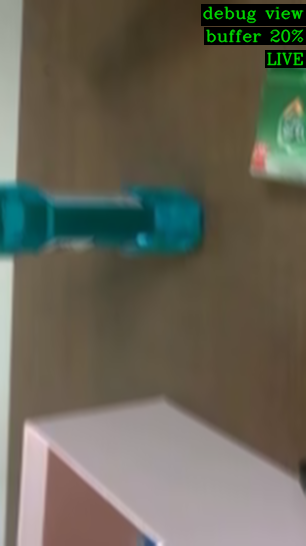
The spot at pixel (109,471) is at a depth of 13 inches.
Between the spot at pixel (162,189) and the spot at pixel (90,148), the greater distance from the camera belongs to the spot at pixel (90,148).
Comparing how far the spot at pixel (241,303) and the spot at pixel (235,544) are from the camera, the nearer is the spot at pixel (235,544).
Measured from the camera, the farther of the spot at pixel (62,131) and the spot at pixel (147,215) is the spot at pixel (62,131).
